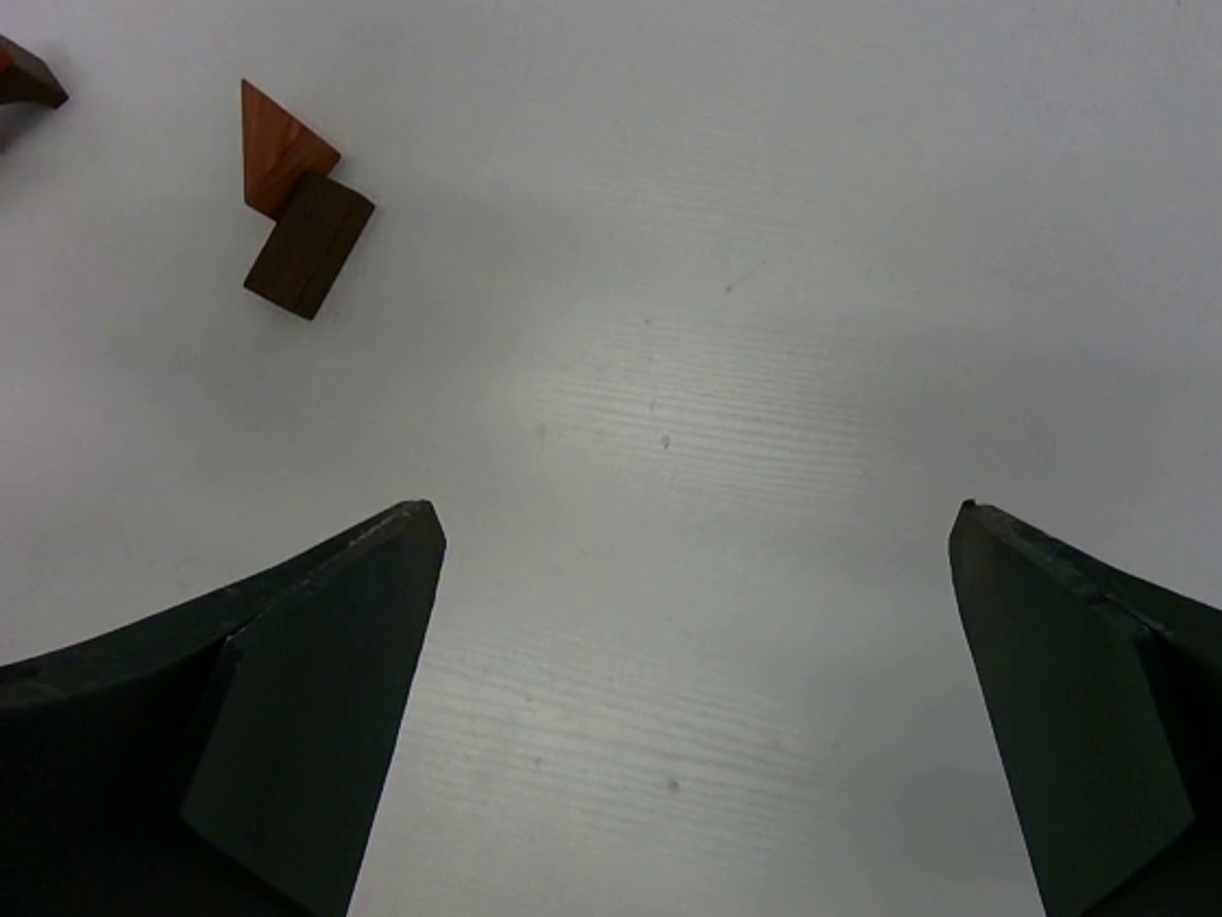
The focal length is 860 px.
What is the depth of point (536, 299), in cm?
36.4
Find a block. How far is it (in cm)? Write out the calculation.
Pixel: (312, 240)
Edge pixels: (276, 304), (341, 186)
Span in pixels = √((341 - 276)² + (304 - 186)²) = 135 px
Real span ≈ 5.8 cm
Distance from the camera = focal length · real span / span in pixels = 860 · 5.8 / 135 = 36.9 cm
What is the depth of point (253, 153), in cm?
36.3
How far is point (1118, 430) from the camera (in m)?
0.32
